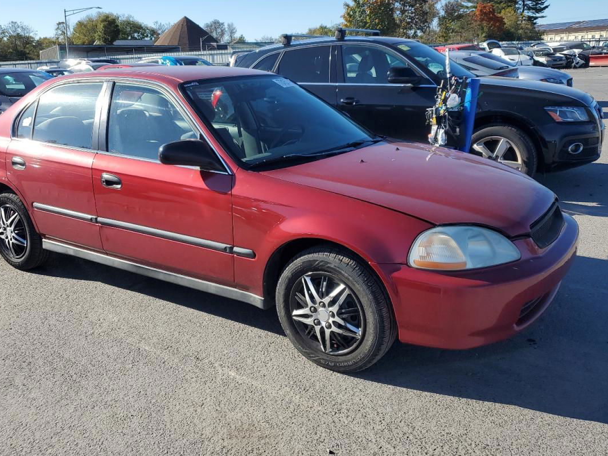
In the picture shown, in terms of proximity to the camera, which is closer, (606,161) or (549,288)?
(549,288)

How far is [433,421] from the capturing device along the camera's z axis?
281 cm

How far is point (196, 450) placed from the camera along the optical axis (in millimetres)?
2620

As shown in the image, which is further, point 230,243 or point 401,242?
point 230,243

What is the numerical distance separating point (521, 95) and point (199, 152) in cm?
452

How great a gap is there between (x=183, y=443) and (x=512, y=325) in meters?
1.68

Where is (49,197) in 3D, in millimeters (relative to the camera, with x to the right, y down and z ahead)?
(-1900, -225, 4294)

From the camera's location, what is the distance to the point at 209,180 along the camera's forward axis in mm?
3442

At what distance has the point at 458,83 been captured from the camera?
19.3ft

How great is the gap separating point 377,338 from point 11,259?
3.36m

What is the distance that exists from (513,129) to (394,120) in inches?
52.4

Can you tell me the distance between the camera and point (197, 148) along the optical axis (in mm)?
3353

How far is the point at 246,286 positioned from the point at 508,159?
4375 mm

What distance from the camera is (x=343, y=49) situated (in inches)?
286

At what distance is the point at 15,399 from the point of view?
9.91 ft

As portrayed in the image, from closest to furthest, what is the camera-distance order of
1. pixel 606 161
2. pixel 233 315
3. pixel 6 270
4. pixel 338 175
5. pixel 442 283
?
pixel 442 283 → pixel 338 175 → pixel 233 315 → pixel 6 270 → pixel 606 161

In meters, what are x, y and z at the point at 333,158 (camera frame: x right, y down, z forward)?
(0.19, -0.44, 3.67)

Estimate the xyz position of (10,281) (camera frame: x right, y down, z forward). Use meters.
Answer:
(-2.35, 0.43, 4.62)

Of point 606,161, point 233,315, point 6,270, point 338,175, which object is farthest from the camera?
point 606,161

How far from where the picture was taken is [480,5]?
71.2m

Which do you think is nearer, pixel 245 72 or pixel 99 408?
pixel 99 408

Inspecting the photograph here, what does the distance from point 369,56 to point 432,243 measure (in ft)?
15.7

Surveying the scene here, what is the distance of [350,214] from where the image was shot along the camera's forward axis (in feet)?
9.82
